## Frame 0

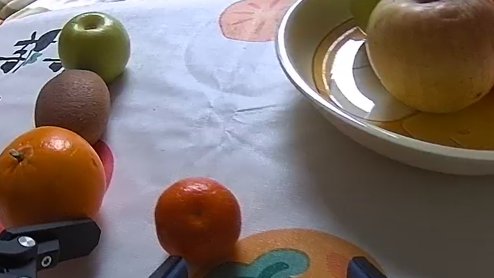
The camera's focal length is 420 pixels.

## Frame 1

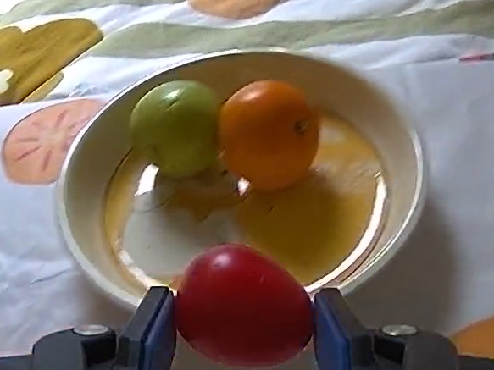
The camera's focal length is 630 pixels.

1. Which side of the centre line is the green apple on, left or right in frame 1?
left
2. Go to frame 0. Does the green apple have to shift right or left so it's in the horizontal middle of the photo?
right
